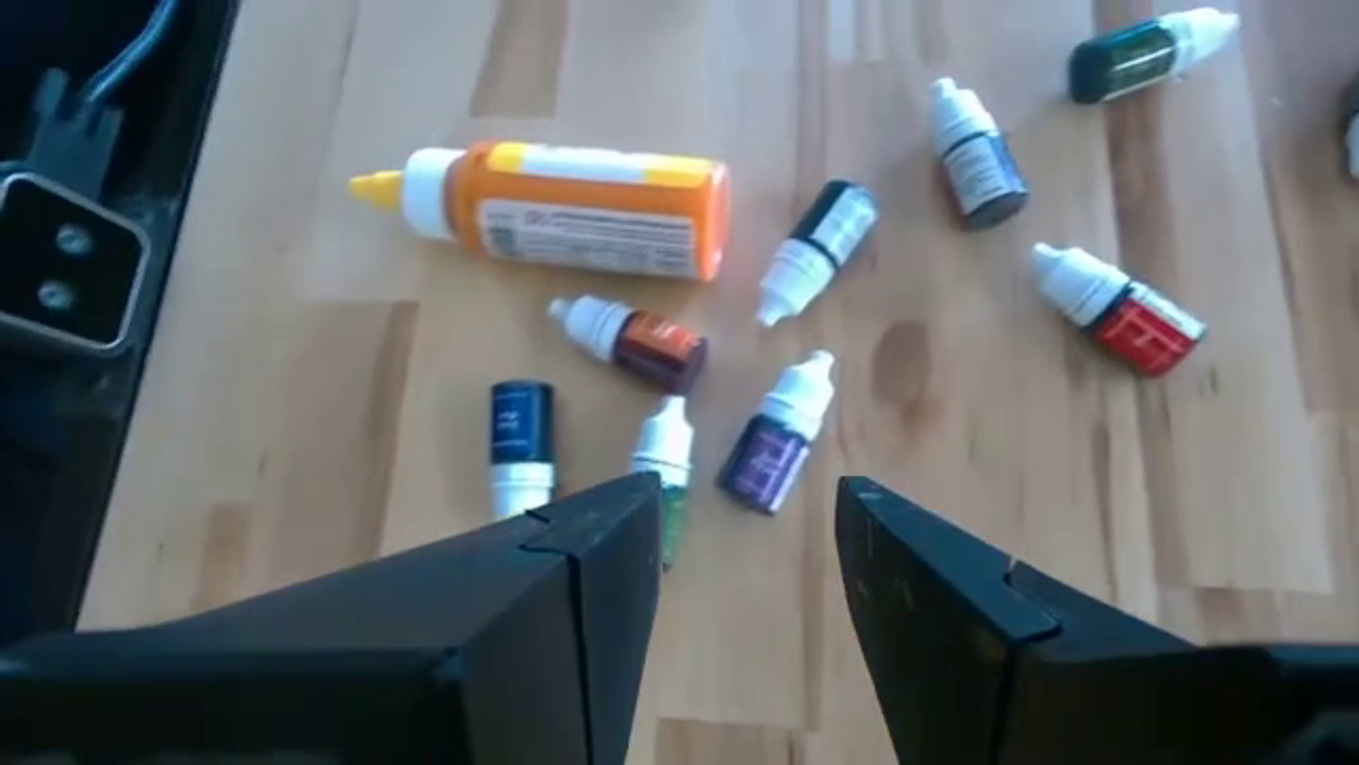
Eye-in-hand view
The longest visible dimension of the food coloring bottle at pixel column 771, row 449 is 5.0 centimetres.
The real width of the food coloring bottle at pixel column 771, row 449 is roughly 1.6 centimetres.
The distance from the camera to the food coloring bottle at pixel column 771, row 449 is 18.6 centimetres.
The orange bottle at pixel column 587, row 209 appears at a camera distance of 19.4 centimetres.
